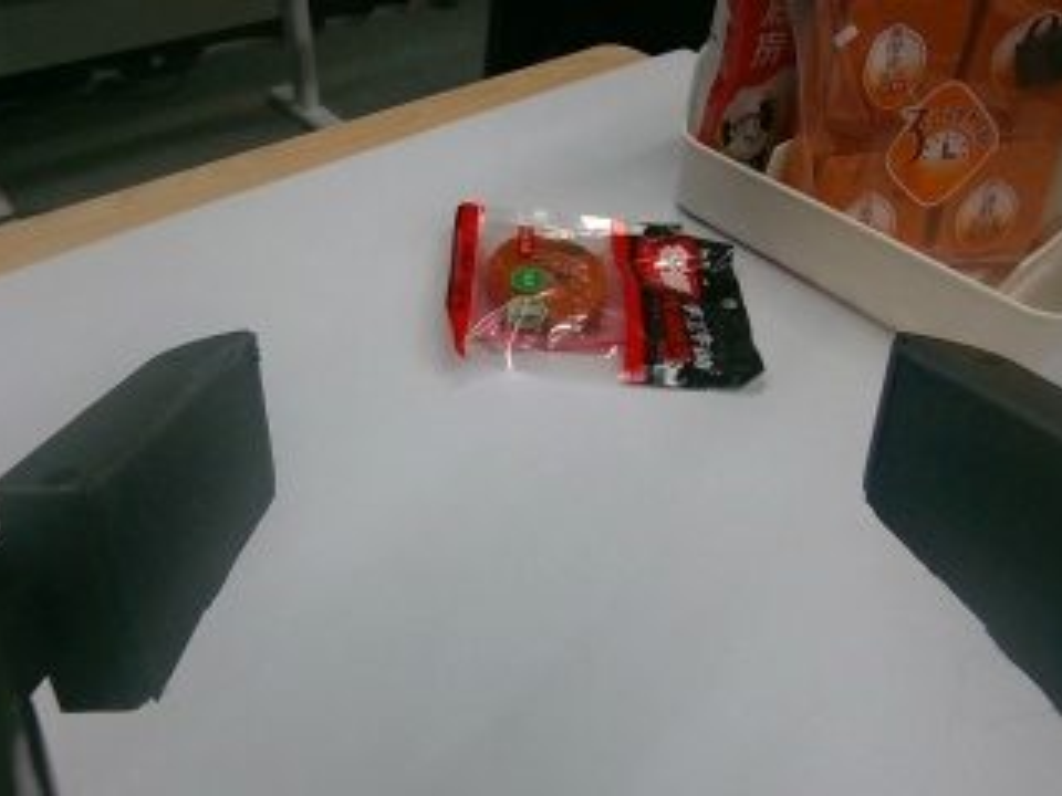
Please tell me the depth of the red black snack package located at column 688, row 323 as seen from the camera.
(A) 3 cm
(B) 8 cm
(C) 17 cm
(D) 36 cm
(D) 36 cm

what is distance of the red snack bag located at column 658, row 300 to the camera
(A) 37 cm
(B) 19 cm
(A) 37 cm

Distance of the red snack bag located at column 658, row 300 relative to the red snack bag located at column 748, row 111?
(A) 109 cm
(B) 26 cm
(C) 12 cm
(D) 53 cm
(C) 12 cm

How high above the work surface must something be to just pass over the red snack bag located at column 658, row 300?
2 cm

